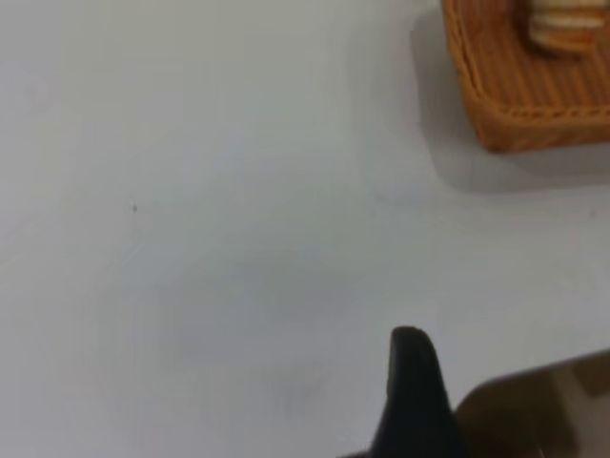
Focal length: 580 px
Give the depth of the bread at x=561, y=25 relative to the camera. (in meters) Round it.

About 0.48 m

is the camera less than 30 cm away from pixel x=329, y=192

No

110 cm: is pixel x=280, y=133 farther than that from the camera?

No

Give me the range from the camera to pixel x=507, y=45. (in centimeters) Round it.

About 52 cm

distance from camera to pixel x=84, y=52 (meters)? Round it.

About 0.56 m

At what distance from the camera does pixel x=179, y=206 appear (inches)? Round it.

About 18 in

